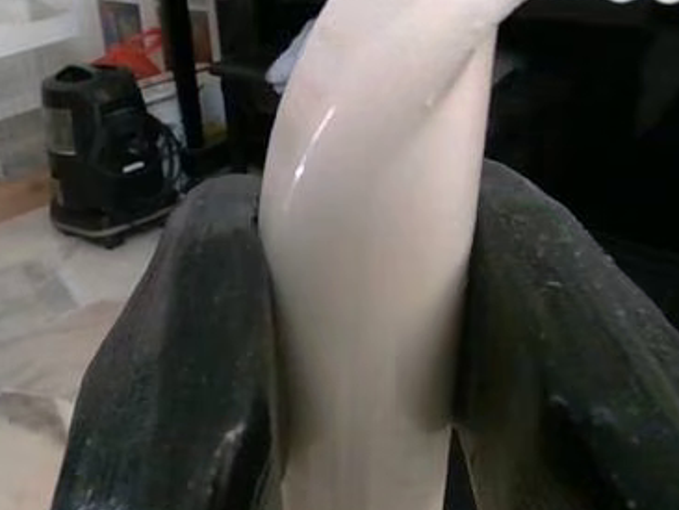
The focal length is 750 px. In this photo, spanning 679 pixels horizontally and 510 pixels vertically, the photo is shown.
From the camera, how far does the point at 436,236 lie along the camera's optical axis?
69 mm

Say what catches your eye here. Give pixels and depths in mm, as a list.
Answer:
- curved grip [396, 190]: 66 mm

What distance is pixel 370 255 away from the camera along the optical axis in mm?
68

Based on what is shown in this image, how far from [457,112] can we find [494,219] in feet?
0.051

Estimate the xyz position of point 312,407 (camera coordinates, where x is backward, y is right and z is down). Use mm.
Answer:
(-80, -3, 16)

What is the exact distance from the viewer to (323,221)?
0.221ft

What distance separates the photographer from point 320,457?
0.084 meters

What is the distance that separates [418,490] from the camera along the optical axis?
93 millimetres

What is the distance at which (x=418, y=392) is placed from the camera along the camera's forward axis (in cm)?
7.9

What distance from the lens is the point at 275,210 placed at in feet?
0.234

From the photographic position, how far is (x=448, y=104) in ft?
0.210

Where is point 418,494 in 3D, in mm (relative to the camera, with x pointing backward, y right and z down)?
(-94, 9, 28)
